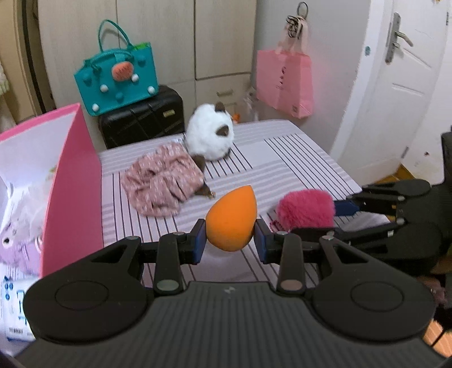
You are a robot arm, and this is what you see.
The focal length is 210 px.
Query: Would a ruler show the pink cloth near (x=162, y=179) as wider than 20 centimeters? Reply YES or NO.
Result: NO.
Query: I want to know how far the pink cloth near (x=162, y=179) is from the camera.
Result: 22 centimeters.
